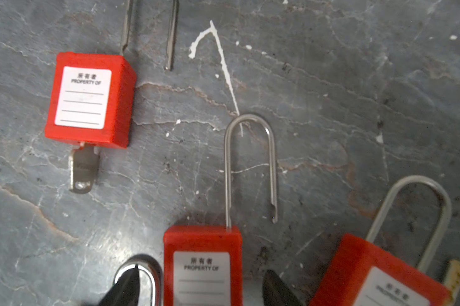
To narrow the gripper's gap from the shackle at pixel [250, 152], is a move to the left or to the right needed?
right
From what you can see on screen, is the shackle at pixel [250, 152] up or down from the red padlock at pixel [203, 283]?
up
